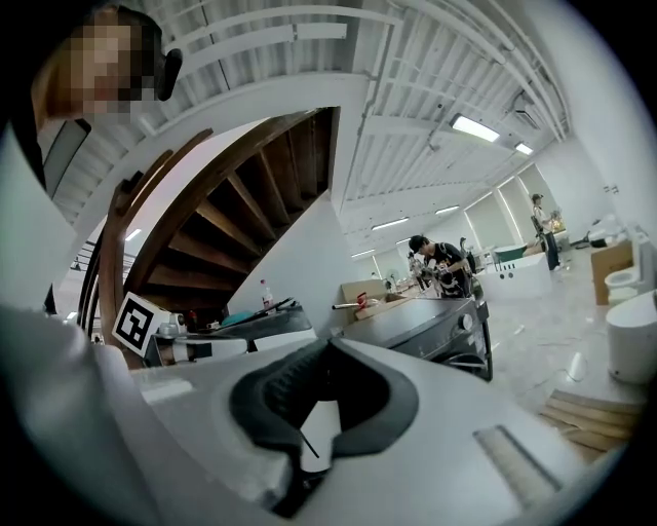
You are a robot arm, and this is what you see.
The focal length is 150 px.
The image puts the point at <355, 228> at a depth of 4.41 m.
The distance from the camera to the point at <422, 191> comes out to 3.28 m.
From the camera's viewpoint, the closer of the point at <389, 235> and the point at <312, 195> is the point at <312, 195>.
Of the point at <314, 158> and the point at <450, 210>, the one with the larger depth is the point at <450, 210>.
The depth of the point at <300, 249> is 2.06 m.
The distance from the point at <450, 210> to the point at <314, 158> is 5.49 m.
